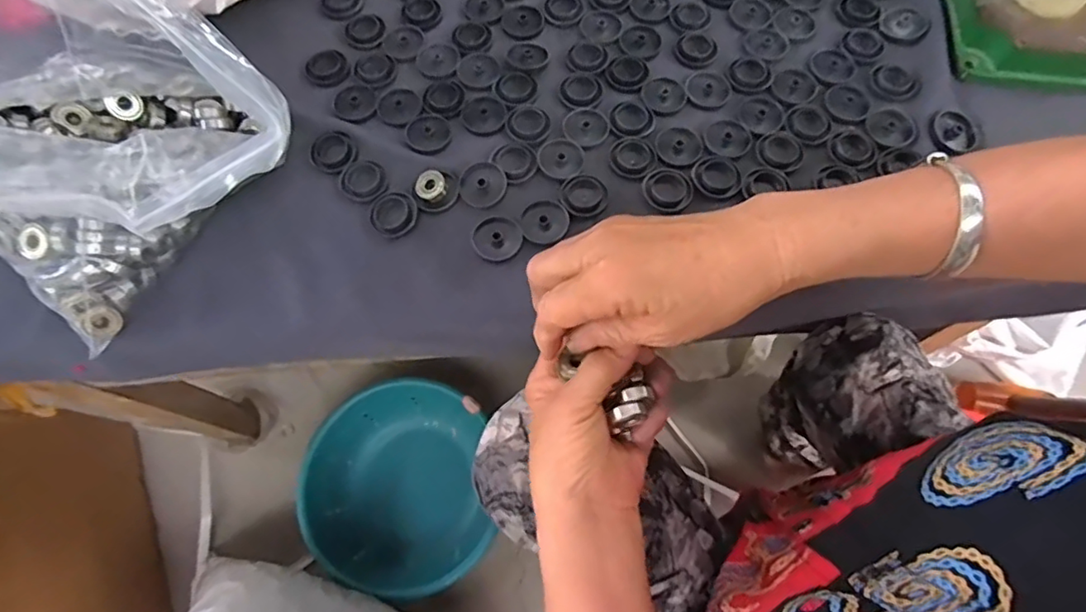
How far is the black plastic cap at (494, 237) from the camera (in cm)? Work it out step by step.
Opposite edges: (471, 239), (523, 239)
True span ≈ 3.6 cm
Apparent span = 523 − 471 = 52 px
Focal length ≈ 570 px
Distance = focal length × true span / apparent span = 570 × 3.6 / 52 = 39.5 cm
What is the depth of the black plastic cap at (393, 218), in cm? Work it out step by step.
Opposite edges: (369, 215), (418, 215)
True span ≈ 3.3 cm
Apparent span = 418 − 369 = 49 px
Distance = focal length × true span / apparent span = 570 × 3.3 / 49 = 38.4 cm
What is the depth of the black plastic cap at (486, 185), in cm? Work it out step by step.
Opposite edges: (459, 185), (507, 185)
True span ≈ 3.4 cm
Apparent span = 507 − 459 = 48 px
Distance = focal length × true span / apparent span = 570 × 3.4 / 48 = 40.4 cm
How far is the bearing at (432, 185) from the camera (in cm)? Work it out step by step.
Opposite edges: (414, 187), (447, 187)
True span ≈ 2.3 cm
Apparent span = 447 − 414 = 33 px
Distance = focal length × true span / apparent span = 570 × 2.3 / 33 = 39.7 cm
